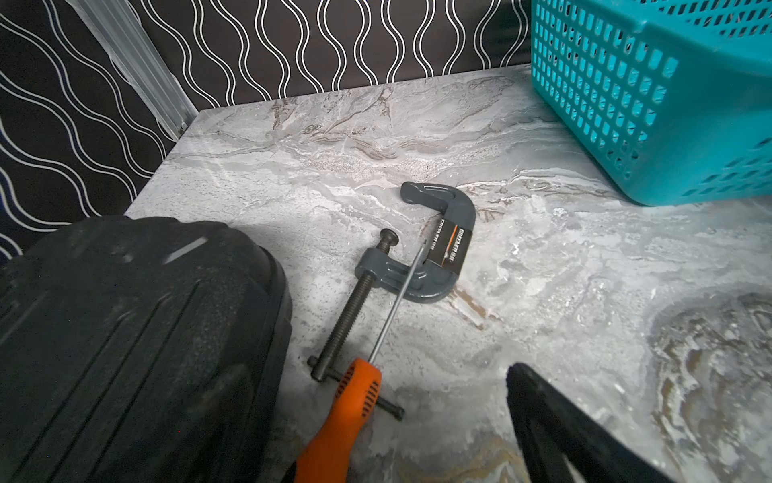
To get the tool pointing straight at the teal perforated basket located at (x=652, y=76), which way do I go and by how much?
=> 14.7 centimeters to the right / 9.1 centimeters up
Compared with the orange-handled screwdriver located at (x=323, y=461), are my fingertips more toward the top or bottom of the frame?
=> top
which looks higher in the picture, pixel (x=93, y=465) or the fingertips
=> the fingertips
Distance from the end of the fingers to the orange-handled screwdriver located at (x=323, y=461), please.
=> roughly 4.7 centimeters
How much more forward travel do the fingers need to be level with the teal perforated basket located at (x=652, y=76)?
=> roughly 10.2 centimeters
